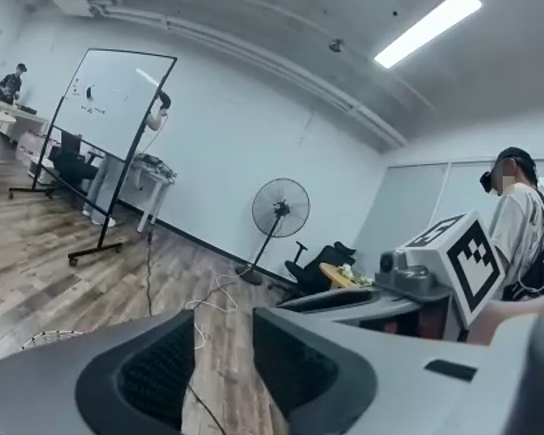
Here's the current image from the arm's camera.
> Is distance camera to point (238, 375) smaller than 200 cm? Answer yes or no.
yes
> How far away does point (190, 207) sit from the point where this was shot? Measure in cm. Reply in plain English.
The camera sees point (190, 207) at a depth of 268.1 cm.
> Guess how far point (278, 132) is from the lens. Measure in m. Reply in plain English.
Looking through the camera, point (278, 132) is about 2.837 m away.
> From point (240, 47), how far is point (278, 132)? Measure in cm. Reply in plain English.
Straight-line distance, point (240, 47) to point (278, 132): 127.7 cm.
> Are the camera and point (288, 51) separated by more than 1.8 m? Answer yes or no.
yes
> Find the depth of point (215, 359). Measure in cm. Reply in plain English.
The range from the camera to point (215, 359) is 108.8 cm.
